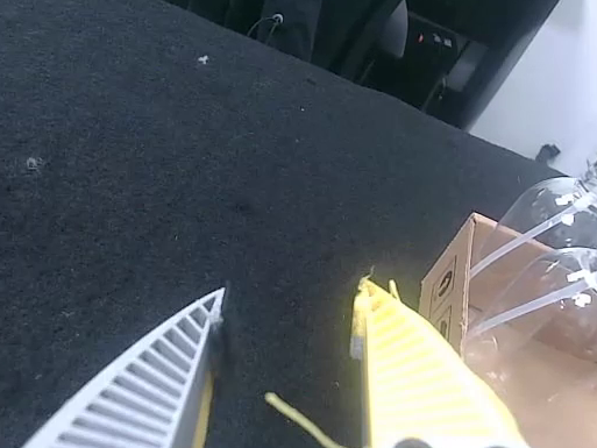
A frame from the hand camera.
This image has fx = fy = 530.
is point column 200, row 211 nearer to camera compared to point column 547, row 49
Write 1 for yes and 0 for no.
1
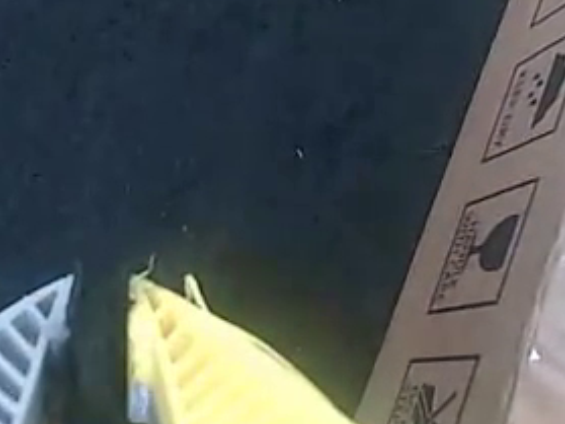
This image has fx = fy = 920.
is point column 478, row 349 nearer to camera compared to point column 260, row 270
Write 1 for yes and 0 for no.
1
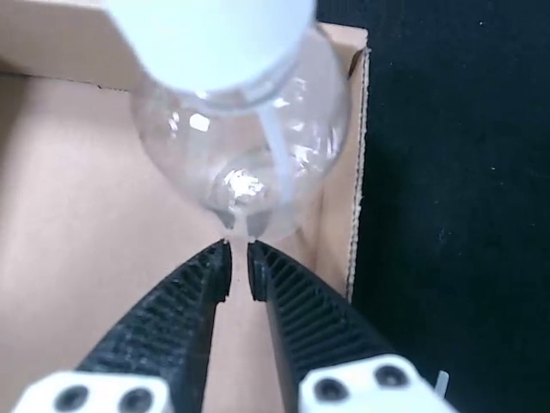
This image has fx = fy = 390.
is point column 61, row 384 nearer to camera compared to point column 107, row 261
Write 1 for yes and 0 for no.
1
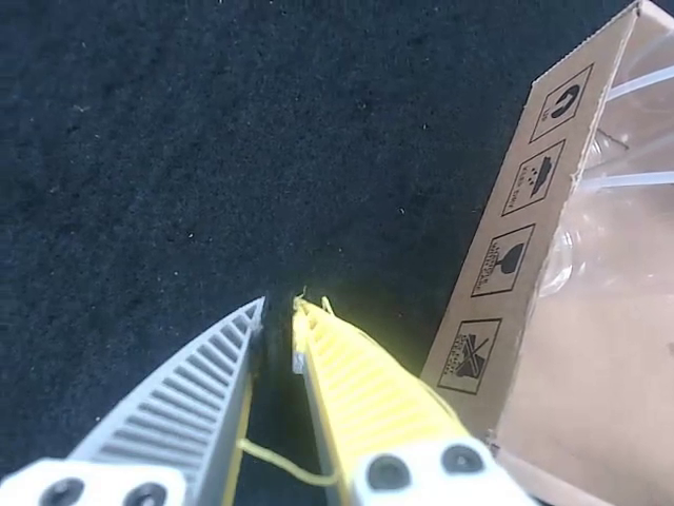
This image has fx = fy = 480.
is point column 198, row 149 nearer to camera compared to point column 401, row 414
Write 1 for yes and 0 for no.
0
